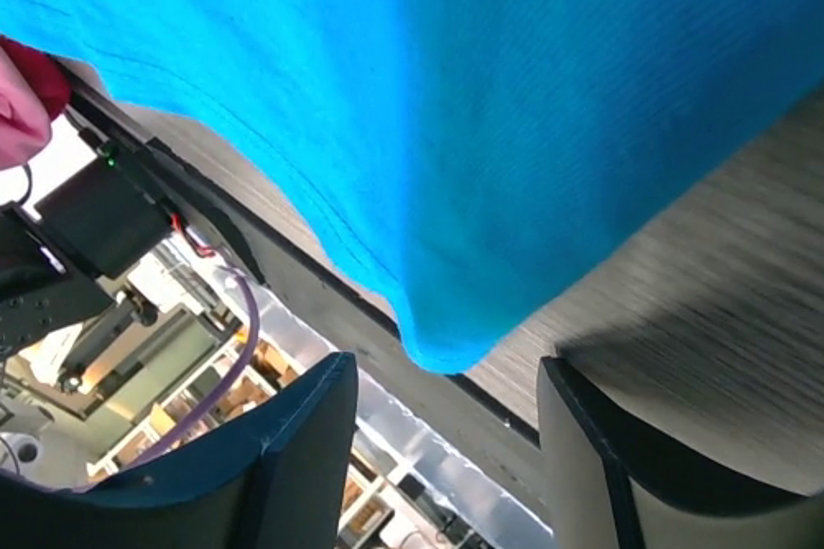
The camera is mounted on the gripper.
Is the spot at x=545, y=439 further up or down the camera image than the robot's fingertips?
Down
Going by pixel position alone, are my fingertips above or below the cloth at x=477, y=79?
Below
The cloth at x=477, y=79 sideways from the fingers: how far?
Right: 0.6 cm
